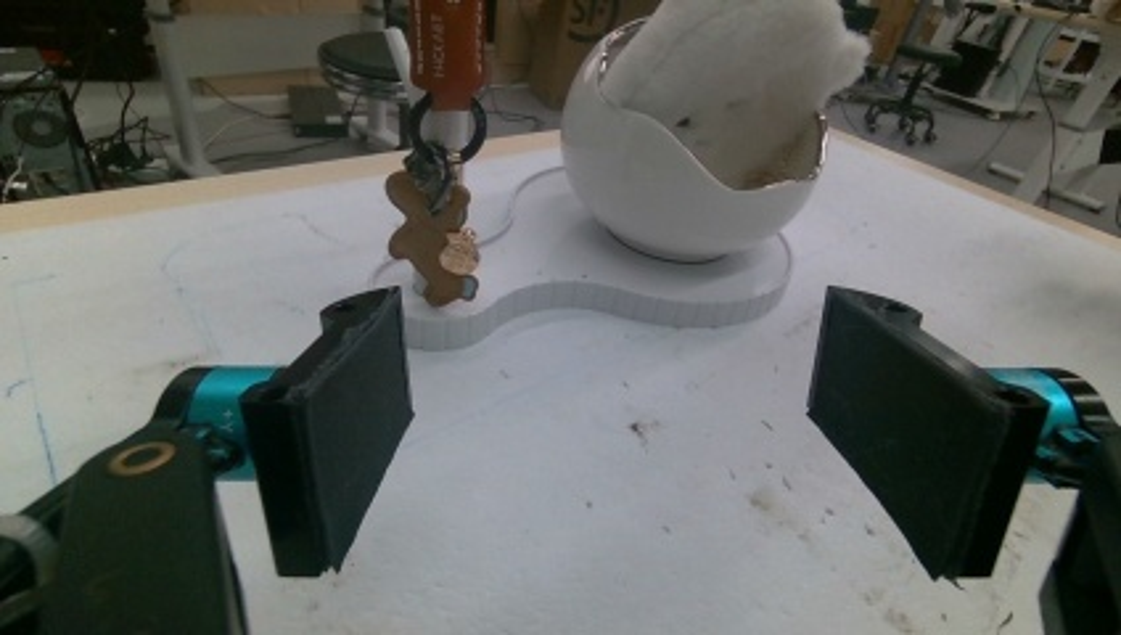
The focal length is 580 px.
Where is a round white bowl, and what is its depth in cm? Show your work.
Pixel: (649, 191)
Edge pixels: (570, 100), (793, 216)
Size in pixels = √((793 - 570)² + (216 - 100)²) = 251 px
Actual size ≈ 12.3 cm
Distance = focal length × actual size / size in pixels = 580 × 12.3 / 251 = 28.4 cm
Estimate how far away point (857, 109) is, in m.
3.587
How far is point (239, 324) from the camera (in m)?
0.241
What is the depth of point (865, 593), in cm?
18.3
